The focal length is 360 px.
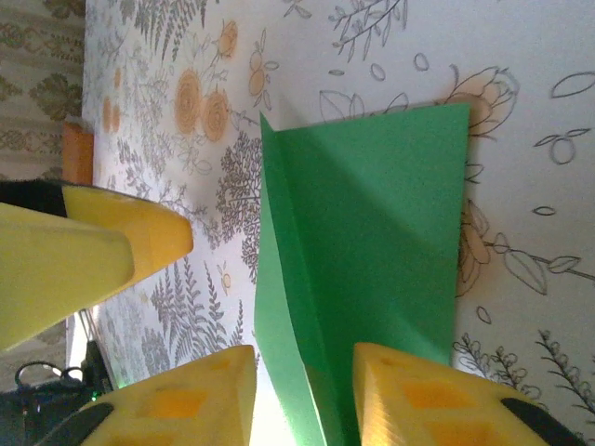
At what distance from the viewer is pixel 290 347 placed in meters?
0.148

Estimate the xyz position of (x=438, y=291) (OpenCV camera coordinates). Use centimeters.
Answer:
(3.9, 1.9, 10.2)

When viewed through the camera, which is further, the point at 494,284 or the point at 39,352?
the point at 39,352

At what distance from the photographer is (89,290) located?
3.90 inches

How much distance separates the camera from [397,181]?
0.363 feet

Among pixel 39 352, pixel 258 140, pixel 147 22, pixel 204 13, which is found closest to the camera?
pixel 258 140

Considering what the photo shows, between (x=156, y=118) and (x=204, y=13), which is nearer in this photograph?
(x=204, y=13)

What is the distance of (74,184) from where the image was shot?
0.567ft

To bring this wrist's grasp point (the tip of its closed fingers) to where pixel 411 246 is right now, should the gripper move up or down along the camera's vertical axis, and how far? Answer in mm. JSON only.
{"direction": "up", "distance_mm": 28}

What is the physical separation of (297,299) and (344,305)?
0.021 meters

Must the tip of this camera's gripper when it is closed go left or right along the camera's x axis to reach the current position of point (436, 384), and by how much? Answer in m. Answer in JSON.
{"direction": "right", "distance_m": 0.025}

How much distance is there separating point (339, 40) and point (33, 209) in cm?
14.9

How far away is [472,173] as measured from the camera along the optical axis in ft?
0.309

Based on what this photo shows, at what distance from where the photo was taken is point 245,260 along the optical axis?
0.182 meters

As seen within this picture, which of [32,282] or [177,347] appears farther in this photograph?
[177,347]

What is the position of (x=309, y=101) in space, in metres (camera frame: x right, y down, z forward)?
(0.003, -0.047, 0.141)

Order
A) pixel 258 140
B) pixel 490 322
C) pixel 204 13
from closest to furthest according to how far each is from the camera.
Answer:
pixel 490 322, pixel 258 140, pixel 204 13

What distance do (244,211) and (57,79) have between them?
51.8 centimetres

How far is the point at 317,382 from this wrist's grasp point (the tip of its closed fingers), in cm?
4.7

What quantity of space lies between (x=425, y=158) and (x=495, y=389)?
2.43 inches

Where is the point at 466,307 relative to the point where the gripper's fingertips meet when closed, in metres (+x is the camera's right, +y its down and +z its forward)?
(0.043, -0.013, 0.004)

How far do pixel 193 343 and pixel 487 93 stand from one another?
21.5 cm

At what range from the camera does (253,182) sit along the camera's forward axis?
174 millimetres

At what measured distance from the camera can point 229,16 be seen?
186 mm

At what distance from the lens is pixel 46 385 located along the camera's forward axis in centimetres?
41.6

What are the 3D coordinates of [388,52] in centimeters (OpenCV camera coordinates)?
(2.7, -5.3, 11.3)

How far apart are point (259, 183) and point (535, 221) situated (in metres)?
0.115
